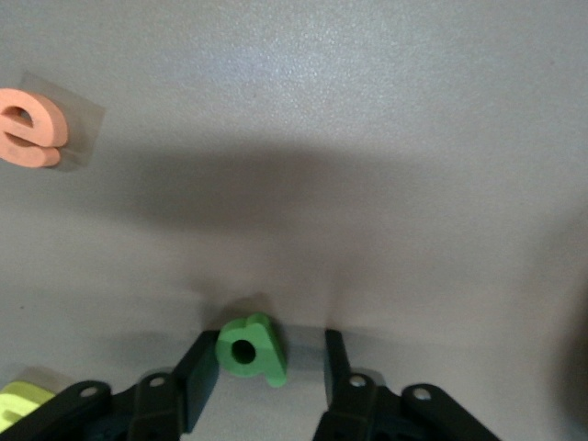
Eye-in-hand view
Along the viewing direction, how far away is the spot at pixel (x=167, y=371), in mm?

It's roughly 156 millimetres from the lens.

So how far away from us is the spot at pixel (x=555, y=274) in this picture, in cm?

Around 14.6 centimetres.

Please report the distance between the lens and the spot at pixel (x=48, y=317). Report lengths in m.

I'd estimate 0.148 metres.

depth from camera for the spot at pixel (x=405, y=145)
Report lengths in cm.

13.2 centimetres from the camera.

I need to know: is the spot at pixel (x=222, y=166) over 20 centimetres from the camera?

no

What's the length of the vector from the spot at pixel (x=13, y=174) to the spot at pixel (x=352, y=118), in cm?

The distance is about 12.8 centimetres.

